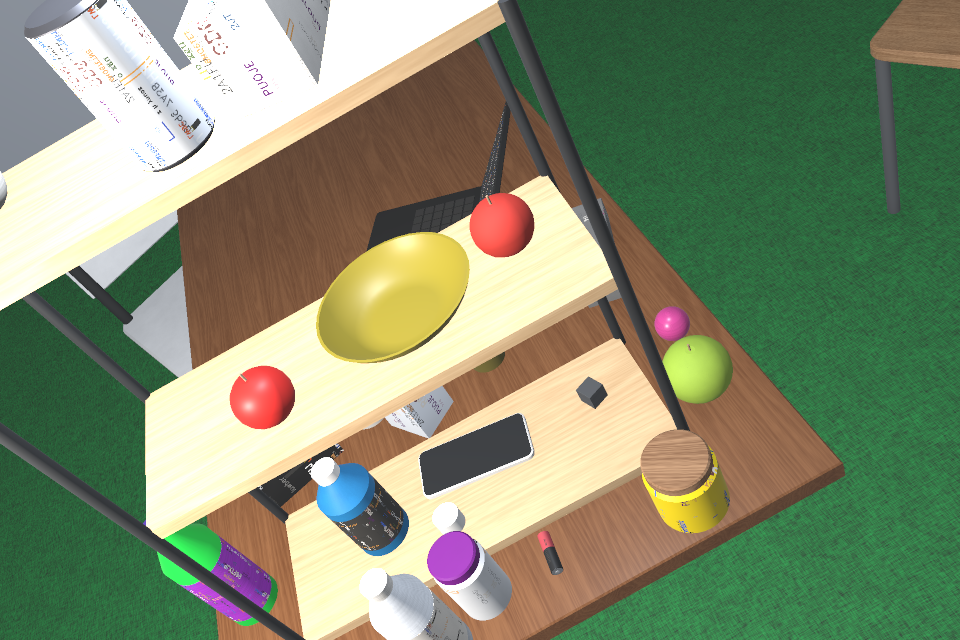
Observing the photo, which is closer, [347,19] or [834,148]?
[347,19]

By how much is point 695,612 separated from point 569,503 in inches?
29.40

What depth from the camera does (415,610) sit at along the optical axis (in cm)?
83.0

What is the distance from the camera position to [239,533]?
3.816ft

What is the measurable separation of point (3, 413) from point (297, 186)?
188.9 centimetres

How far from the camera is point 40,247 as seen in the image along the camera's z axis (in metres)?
0.61

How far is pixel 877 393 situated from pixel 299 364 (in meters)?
1.30

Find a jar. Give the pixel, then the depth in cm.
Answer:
(685, 481), 84.2 cm

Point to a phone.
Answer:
[475,456]

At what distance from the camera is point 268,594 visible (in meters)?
1.05

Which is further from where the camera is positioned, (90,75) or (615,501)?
(615,501)

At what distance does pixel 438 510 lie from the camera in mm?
1008

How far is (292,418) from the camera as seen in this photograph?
81.8 cm

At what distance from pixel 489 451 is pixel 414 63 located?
0.58 metres

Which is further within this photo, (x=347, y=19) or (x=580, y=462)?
(x=580, y=462)

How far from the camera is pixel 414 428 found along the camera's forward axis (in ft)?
3.72

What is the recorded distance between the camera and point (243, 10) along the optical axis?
560mm

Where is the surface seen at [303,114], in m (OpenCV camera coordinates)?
(-0.122, -0.142, 0.586)

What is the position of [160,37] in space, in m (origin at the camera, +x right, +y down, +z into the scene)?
(-1.460, -1.291, 3.859)
